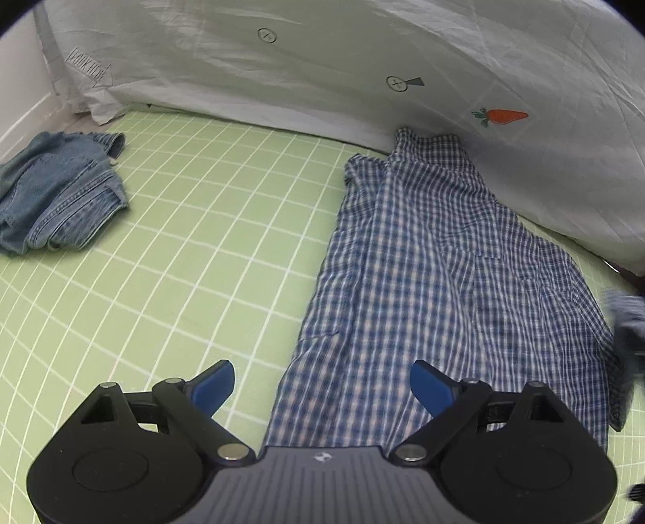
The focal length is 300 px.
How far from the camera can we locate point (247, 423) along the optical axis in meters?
0.210

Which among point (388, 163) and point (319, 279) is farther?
point (388, 163)

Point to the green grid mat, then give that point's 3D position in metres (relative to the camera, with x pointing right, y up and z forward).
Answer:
(193, 250), at (-0.137, 0.037, 0.286)

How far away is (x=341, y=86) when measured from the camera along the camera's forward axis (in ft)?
1.152

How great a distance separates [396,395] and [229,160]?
1.174 feet

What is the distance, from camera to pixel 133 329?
0.760 feet

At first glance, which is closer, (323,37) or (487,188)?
(323,37)

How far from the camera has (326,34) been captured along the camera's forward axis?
10.96 inches

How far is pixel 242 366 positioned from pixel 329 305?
0.090 metres

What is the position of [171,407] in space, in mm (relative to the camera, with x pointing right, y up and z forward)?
(-44, -35, 73)

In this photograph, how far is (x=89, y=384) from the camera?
0.195m

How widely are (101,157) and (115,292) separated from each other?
0.698 feet

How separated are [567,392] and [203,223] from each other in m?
0.454

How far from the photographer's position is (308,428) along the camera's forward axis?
0.667 ft

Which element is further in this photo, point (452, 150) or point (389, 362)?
point (452, 150)

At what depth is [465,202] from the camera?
1.165 ft

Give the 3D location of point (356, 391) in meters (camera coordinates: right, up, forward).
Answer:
(0.024, -0.080, 0.216)

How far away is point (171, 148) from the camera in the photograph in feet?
1.235
